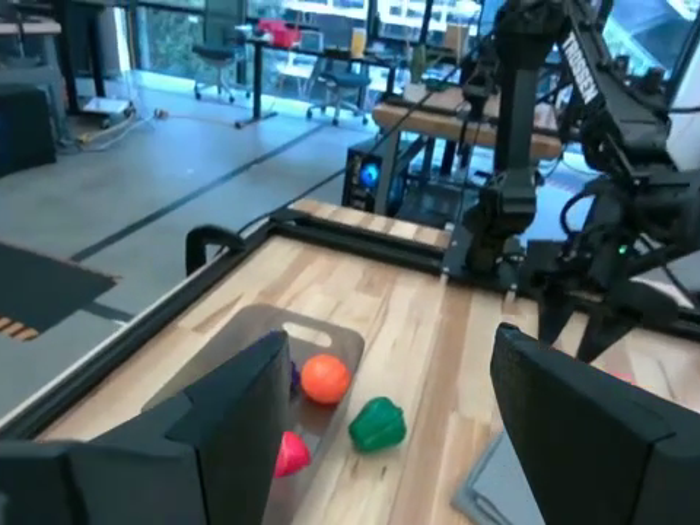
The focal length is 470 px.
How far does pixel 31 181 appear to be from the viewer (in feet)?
9.952

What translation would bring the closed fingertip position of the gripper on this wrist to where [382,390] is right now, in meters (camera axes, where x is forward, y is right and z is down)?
(0.430, 0.028, 0.126)

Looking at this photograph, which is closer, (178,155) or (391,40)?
(178,155)

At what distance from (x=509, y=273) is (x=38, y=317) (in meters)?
1.885

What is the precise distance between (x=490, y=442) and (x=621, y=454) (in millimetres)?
467

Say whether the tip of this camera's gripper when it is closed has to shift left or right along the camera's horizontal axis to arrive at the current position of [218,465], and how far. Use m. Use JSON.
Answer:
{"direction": "left", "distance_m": 0.027}

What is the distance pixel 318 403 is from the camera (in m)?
0.503

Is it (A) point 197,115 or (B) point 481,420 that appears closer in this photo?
(B) point 481,420

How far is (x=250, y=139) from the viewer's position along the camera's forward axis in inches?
174.59

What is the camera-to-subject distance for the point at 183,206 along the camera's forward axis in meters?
2.962

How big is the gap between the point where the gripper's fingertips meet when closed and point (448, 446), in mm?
415

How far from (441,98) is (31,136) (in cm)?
273.3

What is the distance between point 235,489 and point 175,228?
2.829m

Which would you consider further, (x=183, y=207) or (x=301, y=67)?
(x=301, y=67)

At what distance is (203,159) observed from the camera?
377.9 cm

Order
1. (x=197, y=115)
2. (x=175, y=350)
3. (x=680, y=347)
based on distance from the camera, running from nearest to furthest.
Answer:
1. (x=175, y=350)
2. (x=680, y=347)
3. (x=197, y=115)

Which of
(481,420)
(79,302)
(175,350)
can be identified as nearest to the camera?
(481,420)

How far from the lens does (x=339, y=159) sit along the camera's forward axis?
4.248 meters

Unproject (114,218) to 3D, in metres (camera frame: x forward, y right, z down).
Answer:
(2.724, -1.371, -0.258)

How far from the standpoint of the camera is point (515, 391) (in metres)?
0.092

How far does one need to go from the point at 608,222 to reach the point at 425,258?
0.341 metres

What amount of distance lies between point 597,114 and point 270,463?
555 mm

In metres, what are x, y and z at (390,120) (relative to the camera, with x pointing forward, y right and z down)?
(2.112, 0.178, -0.633)

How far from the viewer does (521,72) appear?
2.166 feet

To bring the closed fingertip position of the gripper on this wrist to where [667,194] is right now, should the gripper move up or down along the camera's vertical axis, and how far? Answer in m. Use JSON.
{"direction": "up", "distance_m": 0.085}

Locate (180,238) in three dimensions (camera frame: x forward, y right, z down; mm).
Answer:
(2610, -944, -133)

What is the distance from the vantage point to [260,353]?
9.1 centimetres
